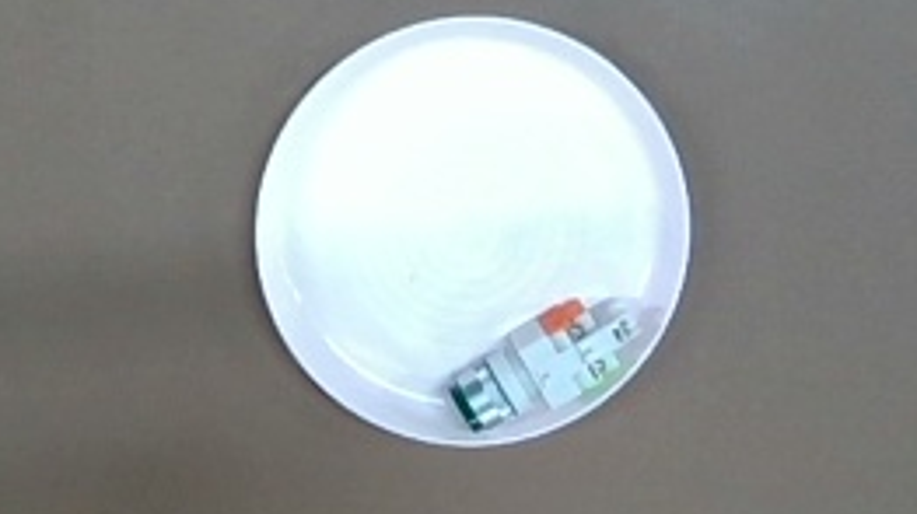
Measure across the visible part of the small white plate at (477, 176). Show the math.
Actual size ≈ 18.4 cm
Edges: (257, 232), (687, 232)
Size in pixels = 687 - 257 = 430 px
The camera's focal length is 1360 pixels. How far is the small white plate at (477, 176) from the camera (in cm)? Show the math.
Depth = focal length × actual size / size in pixels = 1360 × 18.4 / 430 = 58.2 cm
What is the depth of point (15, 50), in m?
0.590
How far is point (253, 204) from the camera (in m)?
0.597
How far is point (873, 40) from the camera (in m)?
0.577
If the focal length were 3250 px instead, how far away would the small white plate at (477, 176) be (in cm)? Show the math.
Depth = focal length × actual size / size in pixels = 3250 × 18.4 / 430 = 139.1 cm
